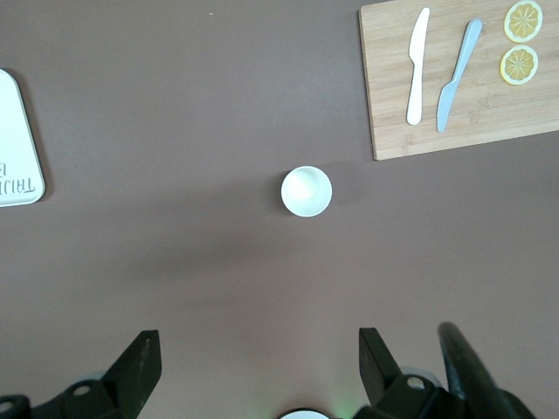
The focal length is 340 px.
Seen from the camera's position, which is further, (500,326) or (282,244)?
(500,326)

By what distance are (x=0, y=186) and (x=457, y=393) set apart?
0.720 m

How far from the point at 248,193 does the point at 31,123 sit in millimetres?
376

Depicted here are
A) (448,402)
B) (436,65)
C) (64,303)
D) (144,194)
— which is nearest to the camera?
(448,402)

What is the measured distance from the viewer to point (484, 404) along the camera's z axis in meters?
0.091

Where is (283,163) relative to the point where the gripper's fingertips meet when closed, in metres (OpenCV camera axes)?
(0.014, -0.140, 0.415)

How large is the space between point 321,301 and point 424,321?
0.204 metres

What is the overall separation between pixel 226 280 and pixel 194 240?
95mm

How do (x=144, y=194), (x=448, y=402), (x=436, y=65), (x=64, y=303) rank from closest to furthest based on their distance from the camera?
(x=448, y=402) → (x=436, y=65) → (x=144, y=194) → (x=64, y=303)

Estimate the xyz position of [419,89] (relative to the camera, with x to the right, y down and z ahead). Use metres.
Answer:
(0.221, -0.194, 0.537)

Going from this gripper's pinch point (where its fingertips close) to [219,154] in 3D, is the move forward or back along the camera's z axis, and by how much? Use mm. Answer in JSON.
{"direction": "forward", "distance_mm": 409}

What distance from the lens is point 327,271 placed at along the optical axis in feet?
2.040

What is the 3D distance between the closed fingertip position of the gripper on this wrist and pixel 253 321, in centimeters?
50.1

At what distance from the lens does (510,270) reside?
62.7 cm

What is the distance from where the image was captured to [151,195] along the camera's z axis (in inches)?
23.04

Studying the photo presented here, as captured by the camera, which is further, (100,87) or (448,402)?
(100,87)

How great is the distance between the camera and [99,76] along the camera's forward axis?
0.542 m

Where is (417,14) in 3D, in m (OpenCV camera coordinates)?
(0.210, -0.304, 0.517)

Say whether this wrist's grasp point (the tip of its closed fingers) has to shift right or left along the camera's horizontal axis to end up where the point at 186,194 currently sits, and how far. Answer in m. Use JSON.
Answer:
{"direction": "left", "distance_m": 0.154}

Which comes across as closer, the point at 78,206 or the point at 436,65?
the point at 436,65

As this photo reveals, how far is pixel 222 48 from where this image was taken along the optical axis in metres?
0.537

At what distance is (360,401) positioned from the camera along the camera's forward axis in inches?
26.96

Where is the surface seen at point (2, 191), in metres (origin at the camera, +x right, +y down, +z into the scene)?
(-0.481, -0.033, 0.576)

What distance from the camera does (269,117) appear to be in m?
0.562

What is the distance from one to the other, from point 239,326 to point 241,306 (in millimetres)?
42

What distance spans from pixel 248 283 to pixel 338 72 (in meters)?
0.397

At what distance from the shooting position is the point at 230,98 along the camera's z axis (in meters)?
0.554
